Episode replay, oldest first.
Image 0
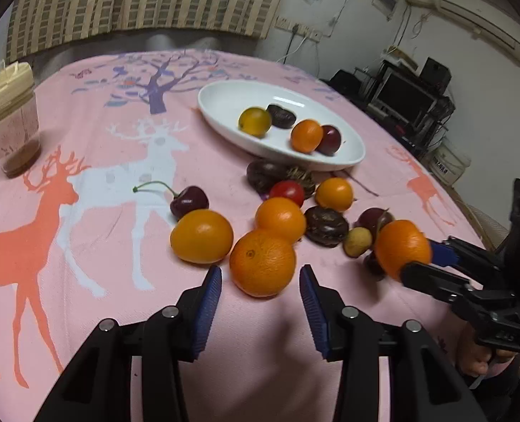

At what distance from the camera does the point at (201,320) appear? 7.8 cm
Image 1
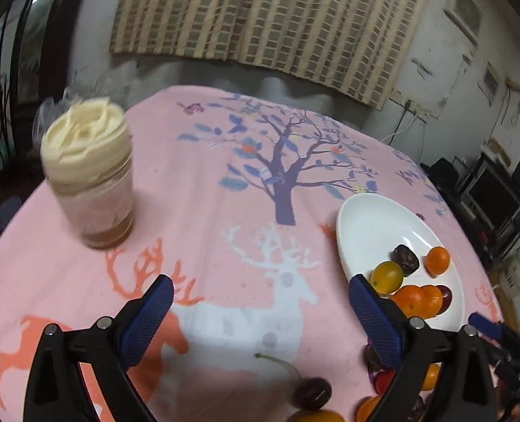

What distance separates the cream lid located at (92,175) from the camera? 11.8 cm
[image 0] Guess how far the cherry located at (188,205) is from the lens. 15.0 cm
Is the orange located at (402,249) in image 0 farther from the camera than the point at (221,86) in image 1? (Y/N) N
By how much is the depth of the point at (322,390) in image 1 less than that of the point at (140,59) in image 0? 32.1 cm
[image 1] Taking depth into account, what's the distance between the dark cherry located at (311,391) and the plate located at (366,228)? 23.9 cm
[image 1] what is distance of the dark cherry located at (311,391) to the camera 11.6 cm
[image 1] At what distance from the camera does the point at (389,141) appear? 111.4 cm
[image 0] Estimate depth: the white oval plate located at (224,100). 31.2 cm
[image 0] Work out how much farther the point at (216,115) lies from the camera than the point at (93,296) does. 17.3 cm
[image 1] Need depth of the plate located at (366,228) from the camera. 29.4 cm
